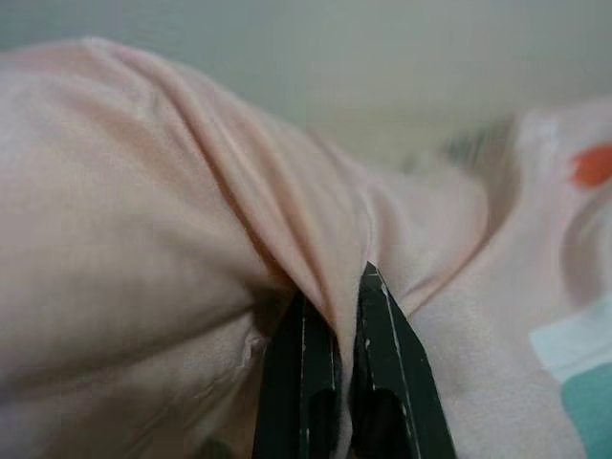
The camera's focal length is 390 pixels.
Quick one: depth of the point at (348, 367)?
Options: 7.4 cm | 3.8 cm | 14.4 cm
7.4 cm
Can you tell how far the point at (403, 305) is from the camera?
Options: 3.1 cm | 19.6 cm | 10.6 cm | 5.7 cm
10.6 cm
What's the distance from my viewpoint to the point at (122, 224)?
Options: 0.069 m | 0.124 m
0.069 m
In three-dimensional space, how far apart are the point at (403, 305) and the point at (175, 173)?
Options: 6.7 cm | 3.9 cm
6.7 cm
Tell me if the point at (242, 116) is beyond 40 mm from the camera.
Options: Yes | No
Yes
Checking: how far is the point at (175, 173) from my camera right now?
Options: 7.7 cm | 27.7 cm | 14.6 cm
7.7 cm
